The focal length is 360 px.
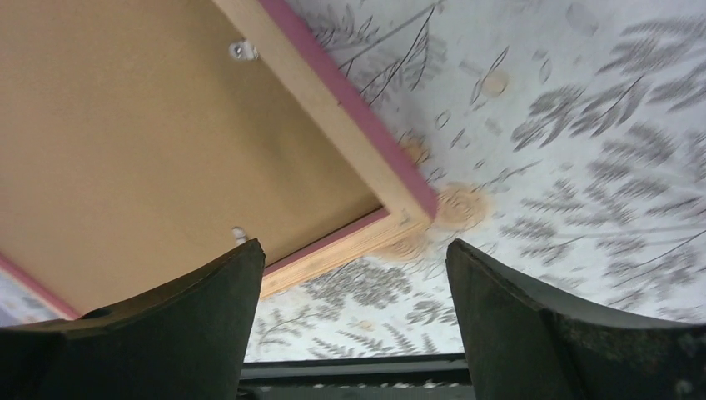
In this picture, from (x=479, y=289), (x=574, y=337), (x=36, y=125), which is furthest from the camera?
(x=36, y=125)

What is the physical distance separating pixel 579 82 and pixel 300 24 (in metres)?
0.115

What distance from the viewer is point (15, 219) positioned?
320mm

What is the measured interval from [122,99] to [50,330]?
19.9 cm

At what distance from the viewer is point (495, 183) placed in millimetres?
170

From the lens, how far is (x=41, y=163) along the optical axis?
263mm

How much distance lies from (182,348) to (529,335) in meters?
0.077

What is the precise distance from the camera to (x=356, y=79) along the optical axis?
0.162 m

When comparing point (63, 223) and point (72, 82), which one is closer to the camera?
point (72, 82)

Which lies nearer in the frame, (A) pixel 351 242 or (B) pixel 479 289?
(B) pixel 479 289

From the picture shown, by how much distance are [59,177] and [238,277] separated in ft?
0.783

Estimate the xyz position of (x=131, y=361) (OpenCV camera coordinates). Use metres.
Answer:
(-0.040, 0.028, 0.063)

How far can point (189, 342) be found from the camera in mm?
84

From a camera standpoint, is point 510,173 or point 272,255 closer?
point 510,173

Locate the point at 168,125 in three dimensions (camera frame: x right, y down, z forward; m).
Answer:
(-0.110, -0.046, 0.209)

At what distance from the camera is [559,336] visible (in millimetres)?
66

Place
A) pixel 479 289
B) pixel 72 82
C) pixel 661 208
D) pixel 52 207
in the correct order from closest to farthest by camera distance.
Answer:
pixel 479 289, pixel 661 208, pixel 72 82, pixel 52 207

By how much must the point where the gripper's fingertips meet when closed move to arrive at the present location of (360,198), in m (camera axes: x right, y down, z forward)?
(0.003, -0.021, 0.039)

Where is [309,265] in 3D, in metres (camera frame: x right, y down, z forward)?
(-0.028, 0.036, 0.213)

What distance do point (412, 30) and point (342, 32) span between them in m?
0.030

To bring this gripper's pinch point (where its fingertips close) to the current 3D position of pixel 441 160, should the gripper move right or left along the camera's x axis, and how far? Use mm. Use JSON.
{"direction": "right", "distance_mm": 41}

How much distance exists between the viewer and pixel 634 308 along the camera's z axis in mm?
186

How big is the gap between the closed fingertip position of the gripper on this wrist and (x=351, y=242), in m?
0.042

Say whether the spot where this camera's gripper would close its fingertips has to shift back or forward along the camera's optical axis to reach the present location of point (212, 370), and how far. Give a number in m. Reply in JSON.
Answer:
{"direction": "back", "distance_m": 0.053}

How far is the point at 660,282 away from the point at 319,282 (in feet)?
0.630

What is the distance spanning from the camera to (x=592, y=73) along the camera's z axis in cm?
13.3

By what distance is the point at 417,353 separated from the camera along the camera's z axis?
0.871ft
